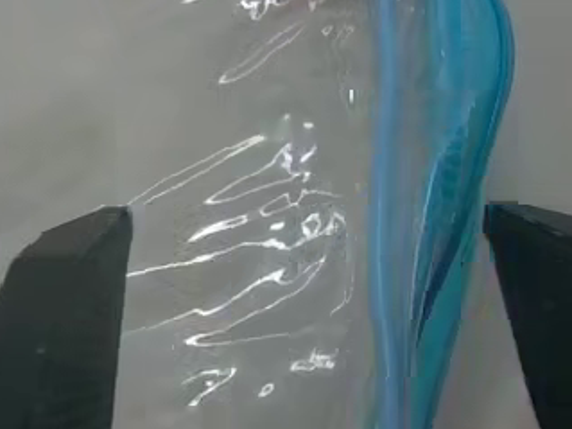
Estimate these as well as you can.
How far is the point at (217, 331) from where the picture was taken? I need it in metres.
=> 0.132 metres
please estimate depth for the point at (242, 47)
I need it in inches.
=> 6.8 inches
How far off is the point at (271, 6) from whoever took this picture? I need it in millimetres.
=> 178 millimetres
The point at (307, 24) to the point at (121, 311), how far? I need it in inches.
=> 4.1 inches
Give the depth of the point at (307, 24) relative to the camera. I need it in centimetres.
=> 17.3 centimetres
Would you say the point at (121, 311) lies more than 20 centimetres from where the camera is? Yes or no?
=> No
